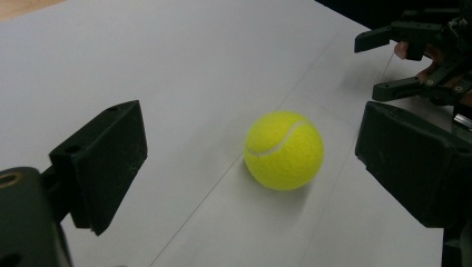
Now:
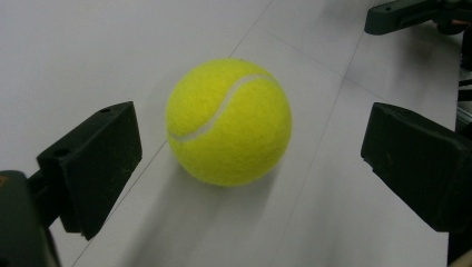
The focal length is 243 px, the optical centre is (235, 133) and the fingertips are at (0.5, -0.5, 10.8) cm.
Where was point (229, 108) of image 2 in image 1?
[290, 137]
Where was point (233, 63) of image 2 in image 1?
[291, 114]
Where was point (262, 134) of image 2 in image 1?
[308, 154]
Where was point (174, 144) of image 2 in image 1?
[251, 157]
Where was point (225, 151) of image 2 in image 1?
[286, 162]
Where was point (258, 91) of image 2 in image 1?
[306, 130]
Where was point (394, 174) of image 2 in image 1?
[386, 171]
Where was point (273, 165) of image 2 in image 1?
[311, 177]
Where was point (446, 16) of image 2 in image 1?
[427, 93]
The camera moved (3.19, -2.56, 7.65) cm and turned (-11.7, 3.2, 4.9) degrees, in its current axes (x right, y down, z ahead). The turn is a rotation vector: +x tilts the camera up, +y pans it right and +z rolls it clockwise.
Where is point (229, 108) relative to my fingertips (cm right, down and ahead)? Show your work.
In image 1: (290, 137)
Lens distortion: small
Without the rotation = (290, 137) rotated by (11.7, -3.2, -4.9) degrees = (275, 83)
Shift in x = 275 - 229 = 46 px
Pixels from centre = 275 - 235 = 40 px
Depth = (focal length × move right - pixels from centre × move ahead) / shift = (243 × 3.19 - 40 × 7.65) / 46 = (775.17 - 306) / 46 = 469.17 / 46 = 10.2 cm
Right of the camera = (x - centre x) × depth / focal length = (229 - 235) × 10.2 / 243 = -0.3 cm
Down from the camera = (y - centre y) × depth / focal length = (108 - 133) × 10.2 / 243 = -1.0 cm
Offset = (right, down, depth) - fingertips = (-0.3, -1.0, 10.2) - (0.5, -0.5, 10.8) = (-0.8, -0.5, -0.6) cm
If I closed now, would that point be between the fingertips? yes
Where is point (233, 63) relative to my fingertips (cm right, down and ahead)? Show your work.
In image 1: (291, 114)
Lens distortion: small
Without the rotation = (291, 114) rotated by (11.7, -3.2, -4.9) degrees = (275, 59)
Shift in x = 275 - 233 = 42 px
Pixels from centre = 275 - 235 = 40 px
Depth = (focal length × move right - pixels from centre × move ahead) / shift = (243 × 3.19 - 40 × 7.65) / 42 = (775.17 - 306) / 42 = 469.17 / 42 = 11.2 cm
Right of the camera = (x - centre x) × depth / focal length = (233 - 235) × 11.2 / 243 = -0.1 cm
Down from the camera = (y - centre y) × depth / focal length = (63 - 133) × 11.2 / 243 = -3.2 cm
Offset = (right, down, depth) - fingertips = (-0.1, -3.2, 11.2) - (0.5, -0.5, 10.8) = (-0.6, -2.7, 0.4) cm
If I closed now, would that point be between the fingertips? no
